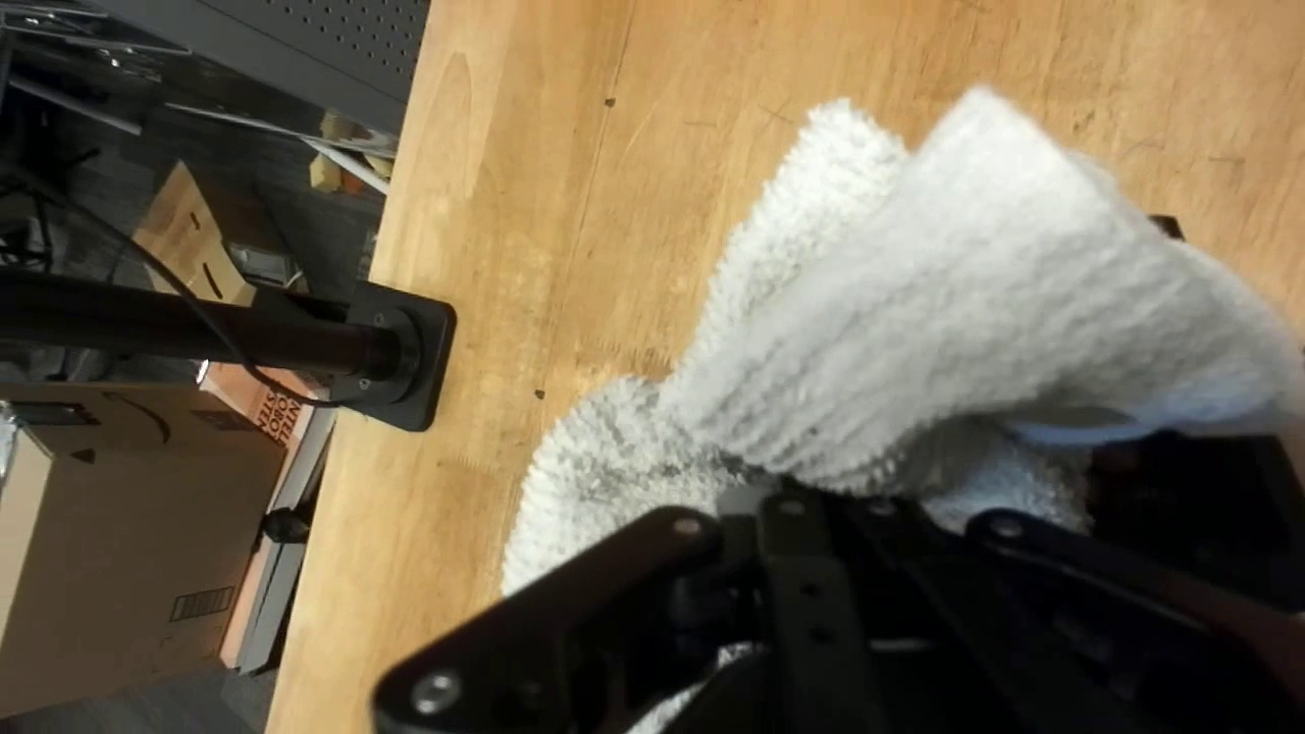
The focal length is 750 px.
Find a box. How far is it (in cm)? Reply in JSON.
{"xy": [143, 465], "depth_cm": 90.2}
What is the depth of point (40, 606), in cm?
86.0
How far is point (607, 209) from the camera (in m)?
0.385
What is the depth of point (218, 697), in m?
1.981
